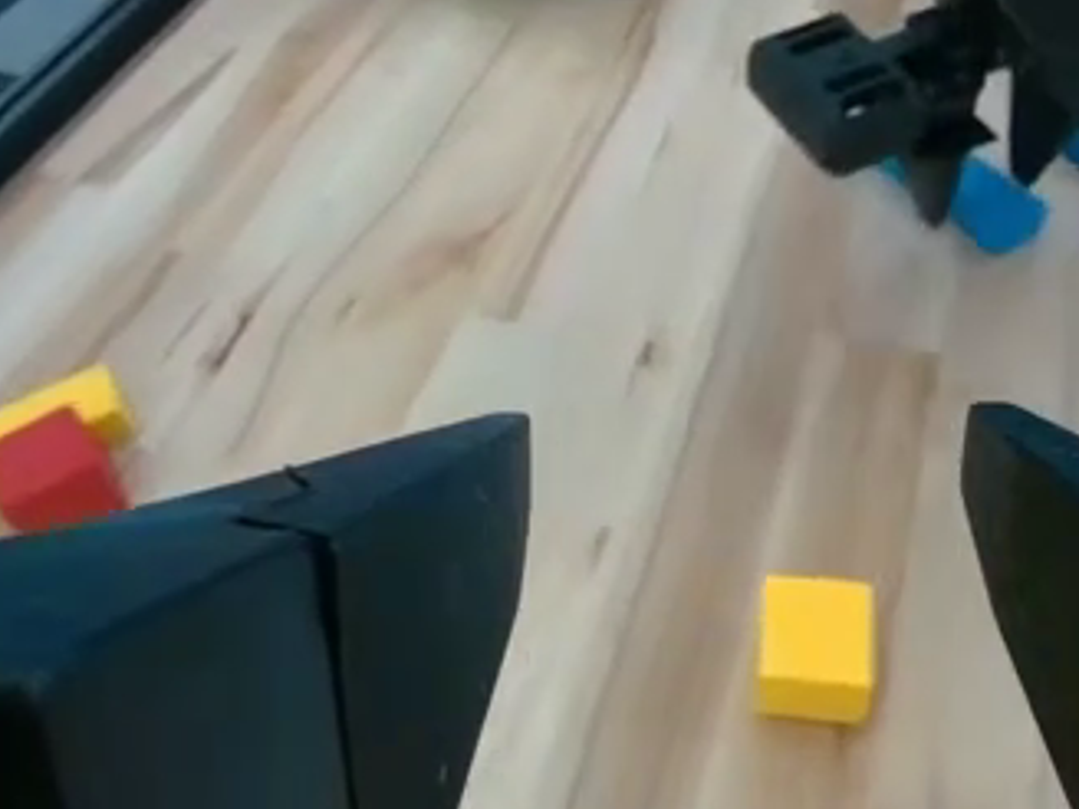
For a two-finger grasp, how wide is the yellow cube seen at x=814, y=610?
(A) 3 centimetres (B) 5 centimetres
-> A
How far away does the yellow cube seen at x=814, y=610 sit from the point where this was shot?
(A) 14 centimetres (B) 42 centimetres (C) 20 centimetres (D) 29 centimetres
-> D
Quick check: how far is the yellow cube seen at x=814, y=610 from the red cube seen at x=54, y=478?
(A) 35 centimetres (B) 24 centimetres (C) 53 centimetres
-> B
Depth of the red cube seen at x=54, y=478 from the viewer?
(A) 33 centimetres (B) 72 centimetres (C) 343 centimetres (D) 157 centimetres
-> A
